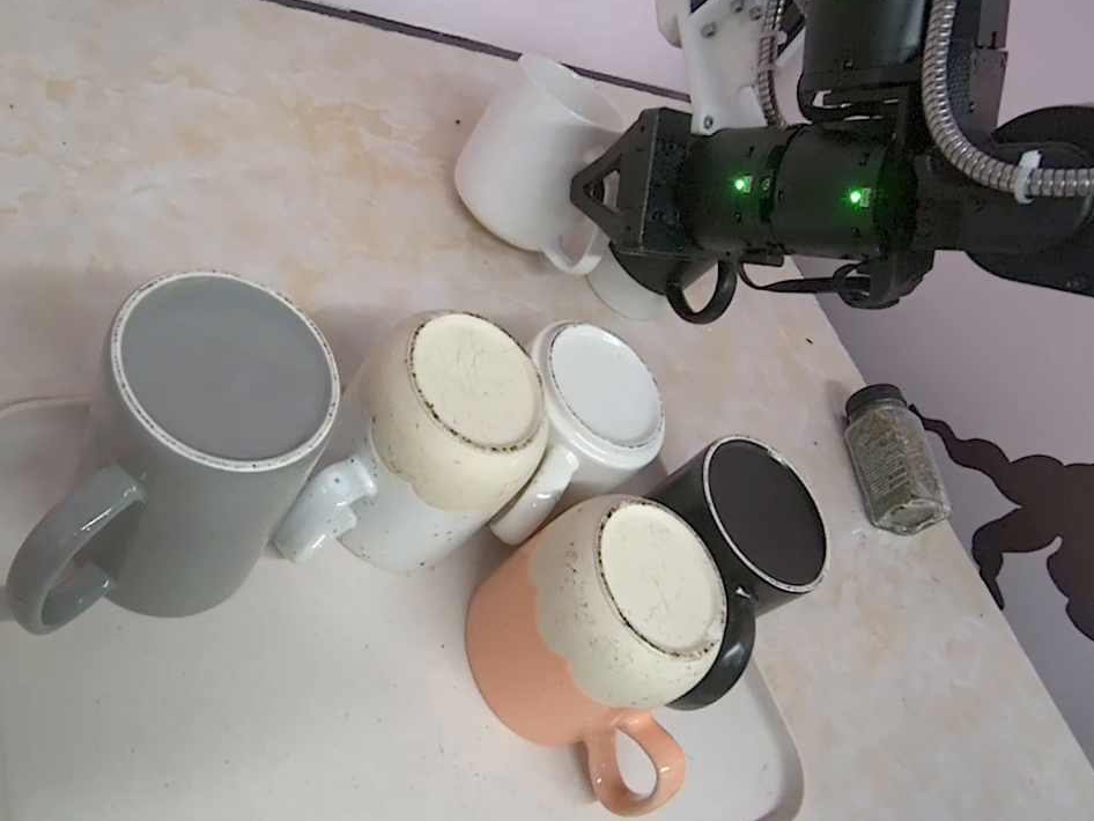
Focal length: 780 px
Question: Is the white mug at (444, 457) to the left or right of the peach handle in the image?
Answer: left

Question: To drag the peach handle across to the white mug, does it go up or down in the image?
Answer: up

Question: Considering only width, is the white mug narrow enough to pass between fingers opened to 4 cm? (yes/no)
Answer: no

